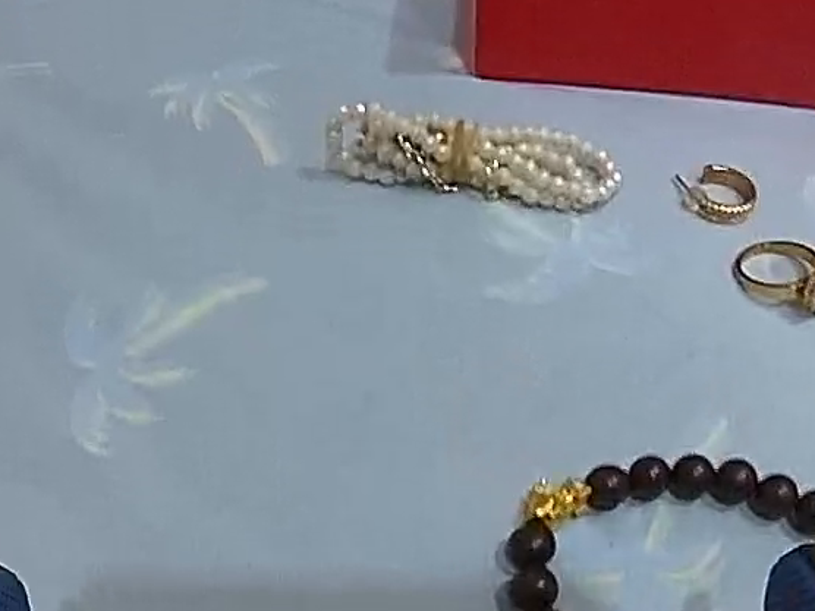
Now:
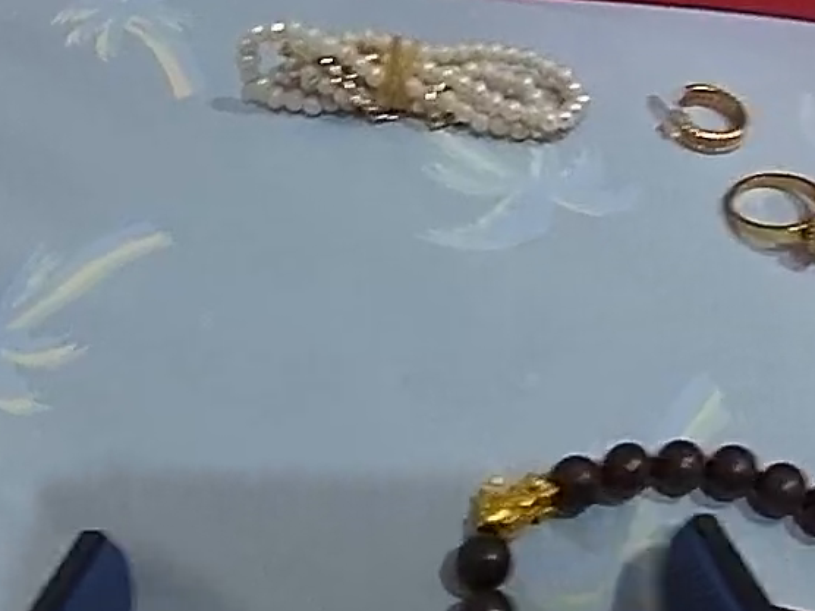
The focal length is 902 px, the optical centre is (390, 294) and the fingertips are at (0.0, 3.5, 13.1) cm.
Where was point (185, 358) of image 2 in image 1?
[280, 383]
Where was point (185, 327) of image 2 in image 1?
[279, 358]
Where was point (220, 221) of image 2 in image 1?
[307, 272]
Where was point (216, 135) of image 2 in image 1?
[303, 199]
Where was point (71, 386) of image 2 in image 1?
[180, 402]
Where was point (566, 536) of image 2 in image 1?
[598, 528]
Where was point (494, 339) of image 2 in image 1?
[539, 373]
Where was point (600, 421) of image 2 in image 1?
[625, 438]
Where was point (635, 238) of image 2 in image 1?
[657, 293]
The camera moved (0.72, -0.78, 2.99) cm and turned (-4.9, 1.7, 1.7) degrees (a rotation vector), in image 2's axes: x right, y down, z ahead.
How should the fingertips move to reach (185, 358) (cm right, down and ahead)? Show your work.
In image 1: (280, 383)
Lens distortion: small
Corrected for the turn = (280, 383) rotated by (4.9, -1.7, -1.7) degrees = (255, 309)
Parallax in x = 255 − 185 = 70 px
Pixels from centre = 255 − 390 = -135 px
Depth = (focal length × move right − pixels from centre × move ahead) ÷ parallax = (902 × 0.72 − (-135) × 2.99) ÷ 70 = (649.44 − (-403.65)) ÷ 70 = 1053.09 ÷ 70 = 15.0 cm
Right of the camera = (x − centre x) × depth ÷ focal length = (185 − 390) × 15.0 ÷ 902 = -3.4 cm
Down from the camera = (y − centre y) × depth ÷ focal length = (358 − 294) × 15.0 ÷ 902 = 1.1 cm
From the fingertips = (right, down, depth) − fingertips = (-3.4, 1.1, 15.0) − (0.0, 3.5, 13.1) = (-3.4, -2.4, 1.9) cm
Would the fingertips close on that exact spot? no
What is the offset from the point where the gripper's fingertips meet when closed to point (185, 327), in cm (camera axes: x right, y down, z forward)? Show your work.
In image 1: (279, 358)
Lens distortion: small
Corrected for the turn = (279, 358) rotated by (4.9, -1.7, -1.7) degrees = (253, 285)
Parallax in x = 253 − 185 = 68 px
Pixels from centre = 253 − 390 = -137 px
Depth = (focal length × move right − pixels from centre × move ahead) ÷ parallax = (902 × 0.72 − (-137) × 2.99) ÷ 68 = (649.44 − (-409.63)) ÷ 68 = 1059.07 ÷ 68 = 15.6 cm
Right of the camera = (x − centre x) × depth ÷ focal length = (185 − 390) × 15.6 ÷ 902 = -3.5 cm
Down from the camera = (y − centre y) × depth ÷ focal length = (327 − 294) × 15.6 ÷ 902 = 0.6 cm
From the fingertips = (right, down, depth) − fingertips = (-3.5, 0.6, 15.6) − (0.0, 3.5, 13.1) = (-3.5, -2.9, 2.5) cm
Would the fingertips close on that exact spot? no
